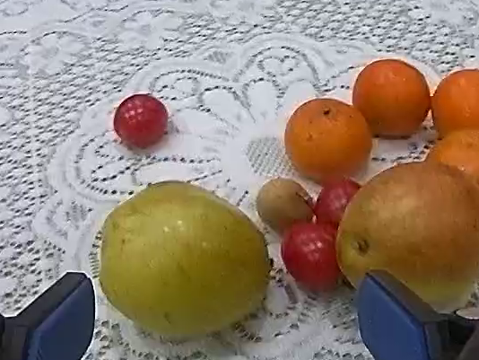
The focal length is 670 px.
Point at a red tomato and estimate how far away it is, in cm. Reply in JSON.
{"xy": [139, 119], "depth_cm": 37.9}
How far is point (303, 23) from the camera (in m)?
0.488
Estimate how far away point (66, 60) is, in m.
0.480
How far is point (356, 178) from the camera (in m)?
0.351
